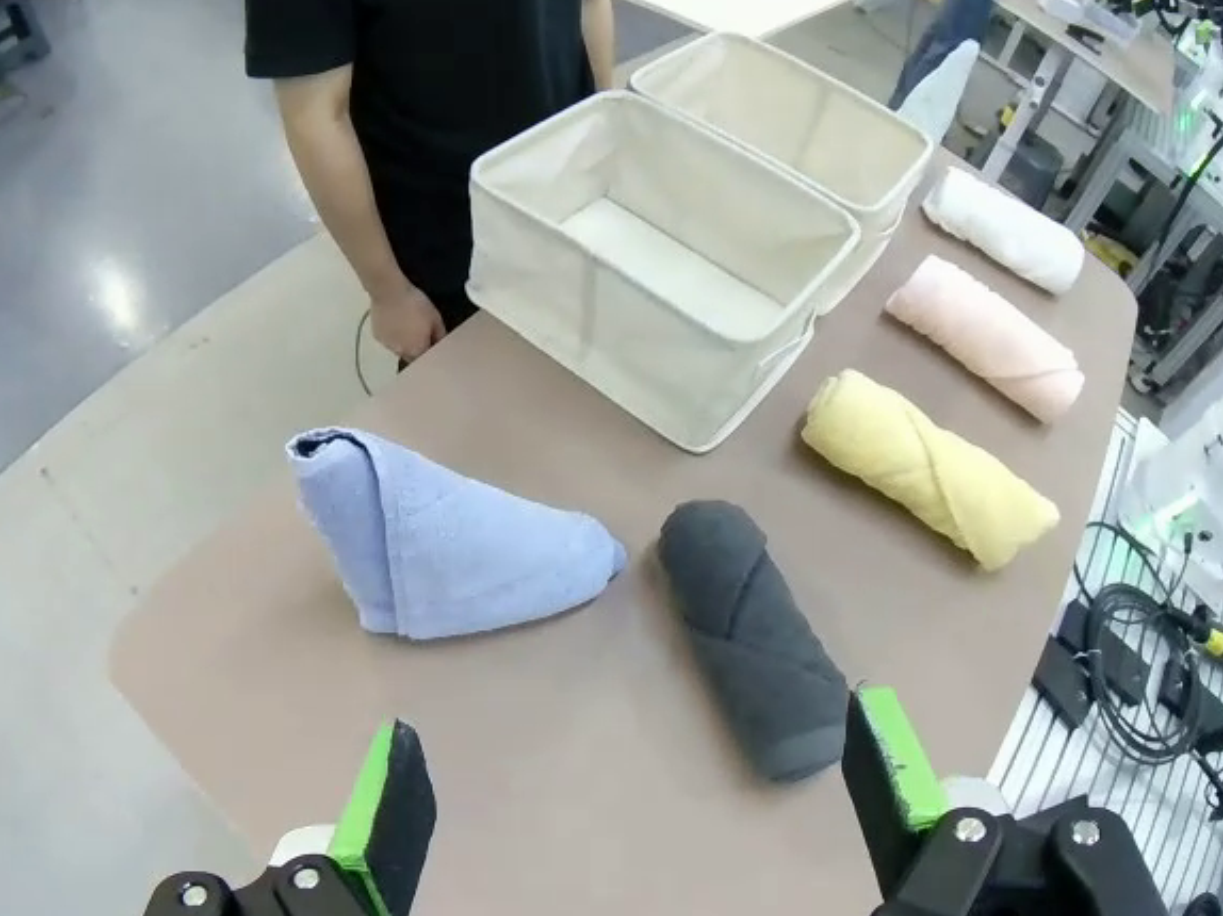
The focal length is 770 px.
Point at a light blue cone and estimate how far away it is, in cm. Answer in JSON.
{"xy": [446, 544], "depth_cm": 45.2}
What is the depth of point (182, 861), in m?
1.20
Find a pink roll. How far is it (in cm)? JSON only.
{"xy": [983, 337], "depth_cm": 68.2}
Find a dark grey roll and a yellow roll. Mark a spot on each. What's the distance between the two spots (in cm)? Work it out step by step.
Dark grey roll: at (753, 635), depth ≈ 49.7 cm
Yellow roll: at (930, 465), depth ≈ 58.4 cm
Difference across the image ≈ 21.4 cm
Depth difference = 58.4 − 49.7 = 8.7 cm
Total distance = √(difference across the image² + depth difference²) = √(21.4² + 8.7²) = 23.1 cm
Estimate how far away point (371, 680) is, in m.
0.53
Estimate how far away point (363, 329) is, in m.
1.81
